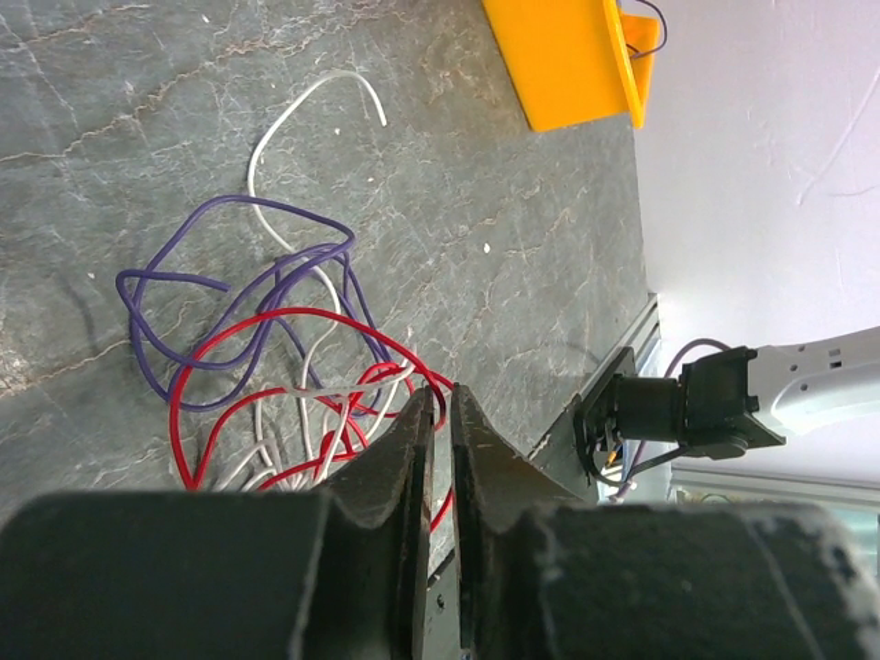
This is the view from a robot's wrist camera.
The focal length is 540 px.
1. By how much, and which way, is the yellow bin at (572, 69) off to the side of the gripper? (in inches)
3.3 inches right
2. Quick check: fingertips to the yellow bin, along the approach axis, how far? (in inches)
about 10.5 inches
